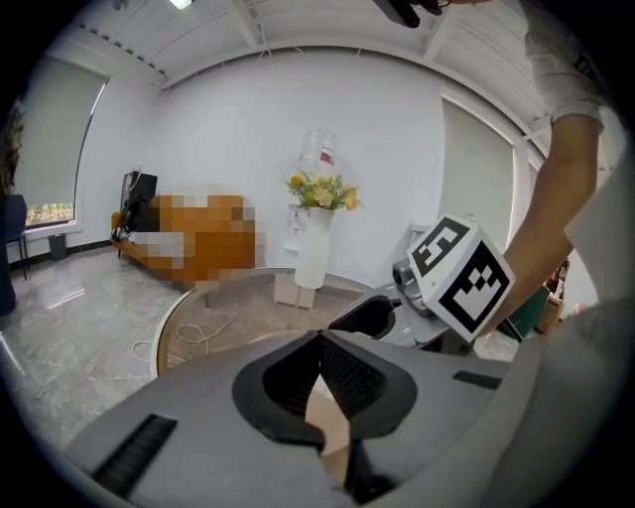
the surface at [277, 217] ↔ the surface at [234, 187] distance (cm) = 58.5
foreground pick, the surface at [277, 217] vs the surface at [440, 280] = surface at [440, 280]
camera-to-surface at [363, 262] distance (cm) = 132.6
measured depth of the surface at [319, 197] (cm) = 38.6
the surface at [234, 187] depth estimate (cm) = 134.0
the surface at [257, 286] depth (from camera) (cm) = 45.2
